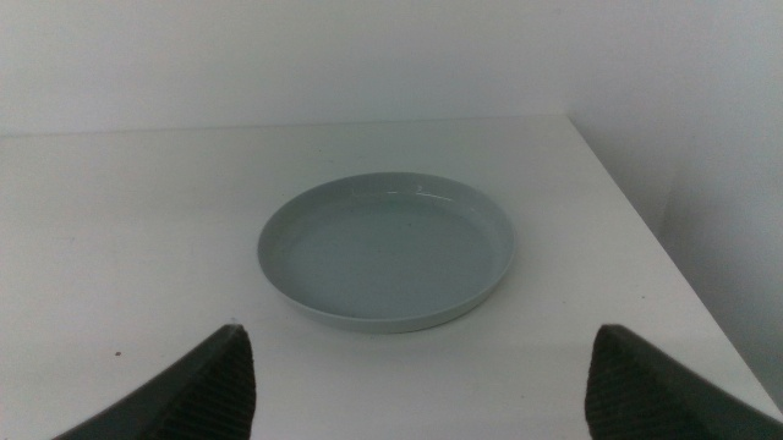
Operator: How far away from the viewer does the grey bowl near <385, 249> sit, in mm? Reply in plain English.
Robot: The grey bowl near <385, 249> has a depth from the camera of 407 millimetres.
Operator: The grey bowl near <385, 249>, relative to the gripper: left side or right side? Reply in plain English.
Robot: The lateral correction needed for the grey bowl near <385, 249> is to the left.
